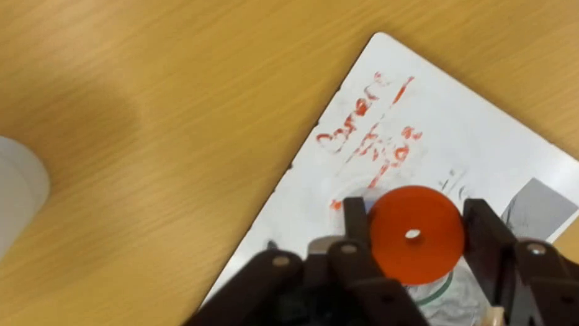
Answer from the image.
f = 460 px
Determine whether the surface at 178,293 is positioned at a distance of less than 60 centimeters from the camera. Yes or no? Yes
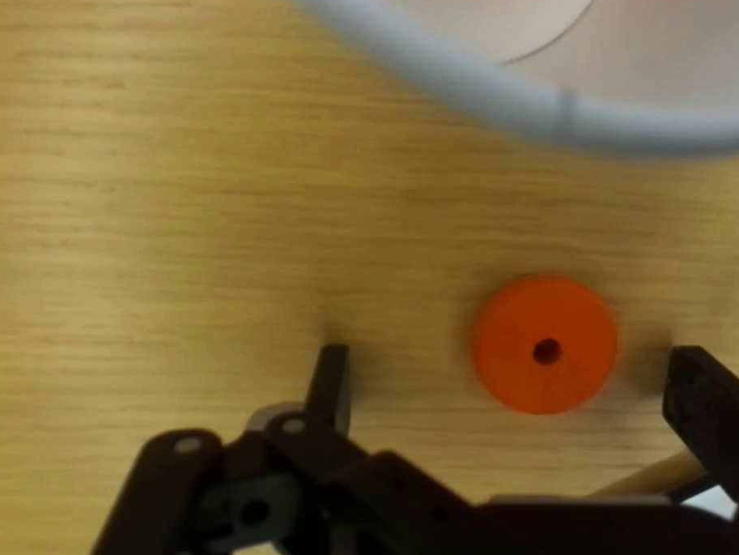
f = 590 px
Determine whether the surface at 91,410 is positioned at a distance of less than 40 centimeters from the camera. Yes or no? Yes
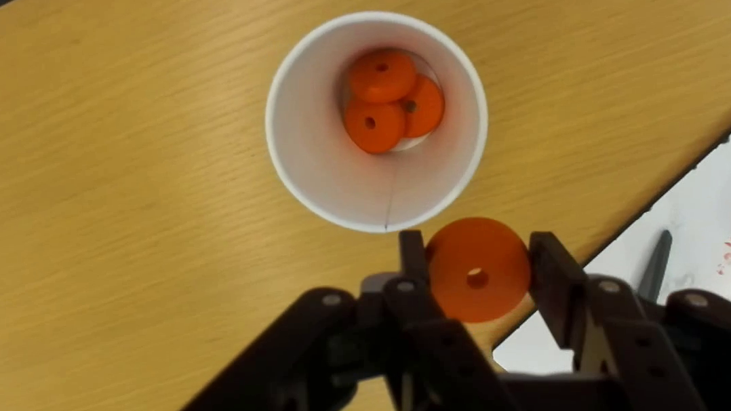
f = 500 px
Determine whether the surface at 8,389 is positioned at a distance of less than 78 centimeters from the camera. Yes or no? Yes
